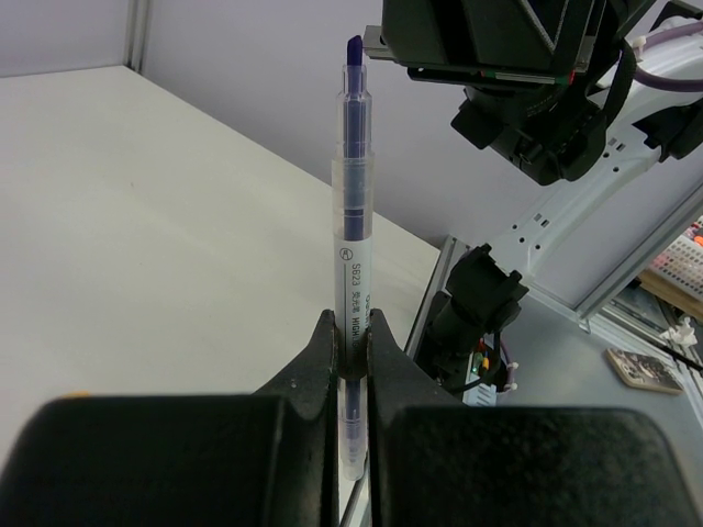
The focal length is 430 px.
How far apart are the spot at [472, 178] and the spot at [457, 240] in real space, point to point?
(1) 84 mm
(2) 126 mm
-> 2
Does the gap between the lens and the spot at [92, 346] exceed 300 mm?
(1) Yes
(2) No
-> 1
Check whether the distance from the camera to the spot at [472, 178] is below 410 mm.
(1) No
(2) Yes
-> 1
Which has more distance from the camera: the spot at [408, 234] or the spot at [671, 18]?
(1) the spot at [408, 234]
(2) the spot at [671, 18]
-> 1
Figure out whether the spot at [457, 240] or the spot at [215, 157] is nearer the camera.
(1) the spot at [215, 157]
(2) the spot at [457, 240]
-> 1
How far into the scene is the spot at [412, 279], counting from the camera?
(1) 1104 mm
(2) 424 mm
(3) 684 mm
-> 3
